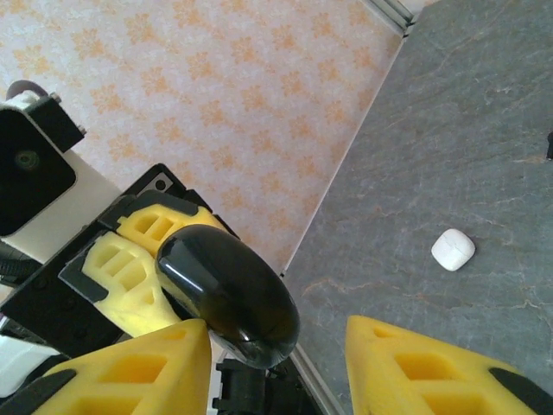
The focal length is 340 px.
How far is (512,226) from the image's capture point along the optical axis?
1.216ft

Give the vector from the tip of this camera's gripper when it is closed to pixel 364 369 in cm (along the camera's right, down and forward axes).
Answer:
(1.8, 0.1, -1.9)

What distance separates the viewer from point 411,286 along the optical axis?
451mm

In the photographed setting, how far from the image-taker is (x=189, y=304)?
0.097 metres

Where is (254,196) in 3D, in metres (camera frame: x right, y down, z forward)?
(-0.058, -0.018, 0.774)

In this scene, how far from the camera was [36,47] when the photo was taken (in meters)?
0.574

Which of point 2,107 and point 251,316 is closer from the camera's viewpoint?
point 251,316

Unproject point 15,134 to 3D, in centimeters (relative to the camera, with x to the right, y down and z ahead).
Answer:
(-10.5, -2.8, 13.2)

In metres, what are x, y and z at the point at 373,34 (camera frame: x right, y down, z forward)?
(0.217, -0.395, 0.778)

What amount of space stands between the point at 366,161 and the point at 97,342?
578 mm

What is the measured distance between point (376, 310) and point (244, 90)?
0.501 m

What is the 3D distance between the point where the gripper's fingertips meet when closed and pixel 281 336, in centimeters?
0.2

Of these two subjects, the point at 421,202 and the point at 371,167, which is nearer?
the point at 421,202

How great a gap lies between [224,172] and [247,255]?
655 millimetres

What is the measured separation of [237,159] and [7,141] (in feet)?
2.015

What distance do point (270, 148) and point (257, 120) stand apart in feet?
0.224

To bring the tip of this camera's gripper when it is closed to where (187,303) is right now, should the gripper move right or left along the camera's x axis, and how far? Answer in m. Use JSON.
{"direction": "left", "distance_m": 0.027}

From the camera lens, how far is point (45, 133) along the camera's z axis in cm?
15.0

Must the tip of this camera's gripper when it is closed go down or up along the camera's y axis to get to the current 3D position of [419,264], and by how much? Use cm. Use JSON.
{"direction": "down", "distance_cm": 4.5}

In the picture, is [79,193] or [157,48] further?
[157,48]

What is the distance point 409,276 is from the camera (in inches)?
18.14

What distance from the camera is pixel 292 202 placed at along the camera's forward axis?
2.660ft

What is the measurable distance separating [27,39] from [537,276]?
80.3 cm

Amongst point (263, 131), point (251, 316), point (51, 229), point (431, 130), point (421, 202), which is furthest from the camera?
point (263, 131)

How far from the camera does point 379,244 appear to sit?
21.11 inches

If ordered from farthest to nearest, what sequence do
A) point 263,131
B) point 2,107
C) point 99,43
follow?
point 263,131 → point 99,43 → point 2,107

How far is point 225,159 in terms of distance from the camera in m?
0.731
